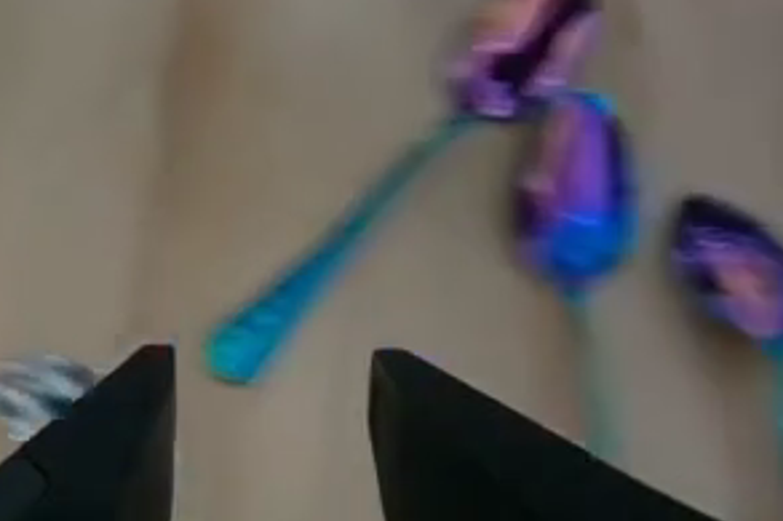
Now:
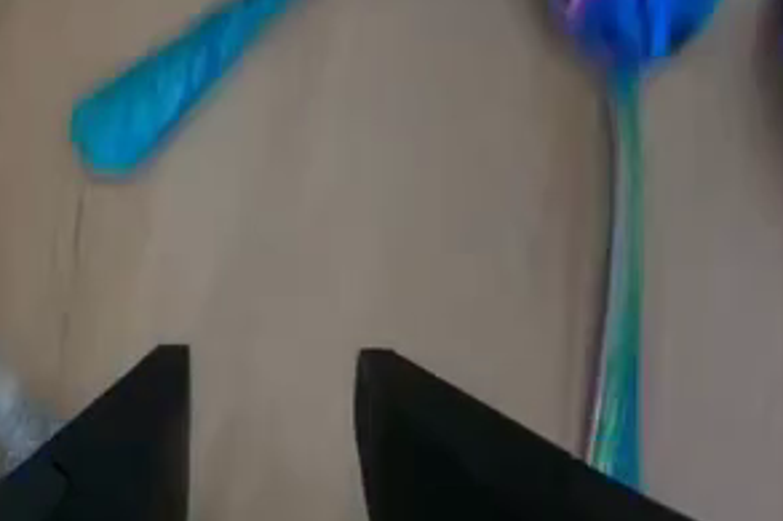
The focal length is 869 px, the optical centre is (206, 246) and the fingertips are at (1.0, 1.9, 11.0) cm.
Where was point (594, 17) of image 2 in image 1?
[549, 256]
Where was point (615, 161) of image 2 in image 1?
[579, 353]
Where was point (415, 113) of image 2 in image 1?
[437, 329]
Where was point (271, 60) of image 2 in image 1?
[334, 298]
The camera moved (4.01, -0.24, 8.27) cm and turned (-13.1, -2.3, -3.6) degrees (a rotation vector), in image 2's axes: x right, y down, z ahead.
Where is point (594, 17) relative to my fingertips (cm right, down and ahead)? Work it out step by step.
In image 1: (549, 256)
Lens distortion: small
Without the rotation = (549, 256) rotated by (13.1, 2.3, 3.6) degrees = (603, 77)
Shift in y = 77 - 17 = 60 px
Pixels from centre = 77 - 246 = -169 px
Depth = (focal length · move down - pixels from centre · move ahead) / shift = (869 · (-0.24) - (-169) · 8.27) / 60 = (-208.56 - (-1397.63)) / 60 = 1189.07 / 60 = 19.8 cm
Right of the camera = (x - centre x) · depth / focal length = (594 - 206) · 19.8 / 869 = 8.8 cm
Down from the camera = (y - centre y) · depth / focal length = (17 - 246) · 19.8 / 869 = -5.2 cm
From the fingertips = (right, down, depth) - fingertips = (8.8, -5.2, 19.8) - (1.0, 1.9, 11.0) = (7.8, -7.1, 8.8) cm
Would the fingertips close on that exact spot? no
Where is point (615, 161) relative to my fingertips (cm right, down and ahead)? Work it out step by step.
In image 1: (579, 353)
Lens distortion: small, but the parallax is too slight for a reliable depth
Depth ≈ 19.7 cm
Right of the camera = (x - centre x) · depth / focal length = (615 - 206) · 19.7 / 869 = 9.3 cm
Down from the camera = (y - centre y) · depth / focal length = (161 - 246) · 19.7 / 869 = -1.9 cm
From the fingertips = (right, down, depth) - fingertips = (9.3, -1.9, 19.7) - (1.0, 1.9, 11.0) = (8.3, -3.8, 8.7) cm
Would the fingertips close on that exact spot? no
